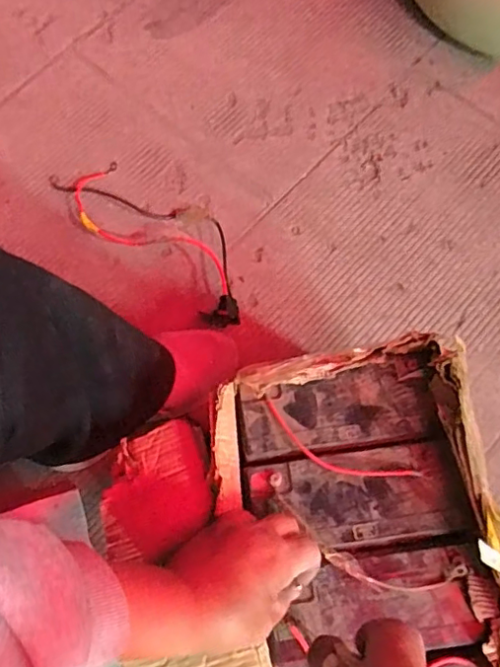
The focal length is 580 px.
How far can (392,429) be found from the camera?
0.491 m

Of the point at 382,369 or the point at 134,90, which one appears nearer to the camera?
the point at 382,369

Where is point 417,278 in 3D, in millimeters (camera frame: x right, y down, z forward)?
(209, -66, 741)

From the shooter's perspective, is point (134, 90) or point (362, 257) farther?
point (134, 90)

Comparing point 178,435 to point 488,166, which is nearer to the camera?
point 178,435

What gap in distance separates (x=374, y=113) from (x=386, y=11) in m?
0.191

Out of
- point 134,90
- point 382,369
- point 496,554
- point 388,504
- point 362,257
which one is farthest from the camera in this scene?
point 134,90

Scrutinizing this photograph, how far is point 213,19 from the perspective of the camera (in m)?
0.888

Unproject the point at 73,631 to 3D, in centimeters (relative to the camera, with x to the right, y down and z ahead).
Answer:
(-8.5, 14.4, 26.8)

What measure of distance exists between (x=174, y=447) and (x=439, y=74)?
68.0 cm

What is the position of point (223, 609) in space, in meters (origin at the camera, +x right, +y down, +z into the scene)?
(-0.017, 0.174, 0.356)

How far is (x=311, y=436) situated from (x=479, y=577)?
0.166m

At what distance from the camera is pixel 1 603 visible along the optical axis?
248 mm

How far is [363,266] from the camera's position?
743mm

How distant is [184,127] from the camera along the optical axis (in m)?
0.810

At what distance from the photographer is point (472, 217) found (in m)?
0.774

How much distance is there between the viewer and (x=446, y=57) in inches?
34.12

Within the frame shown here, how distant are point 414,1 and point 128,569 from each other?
884 mm

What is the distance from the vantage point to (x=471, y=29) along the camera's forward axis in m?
0.816

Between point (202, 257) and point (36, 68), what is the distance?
38.8 cm

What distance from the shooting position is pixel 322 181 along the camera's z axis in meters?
0.789

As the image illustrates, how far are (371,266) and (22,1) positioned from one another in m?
0.653

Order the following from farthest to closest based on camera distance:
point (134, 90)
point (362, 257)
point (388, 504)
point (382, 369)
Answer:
point (134, 90), point (362, 257), point (382, 369), point (388, 504)
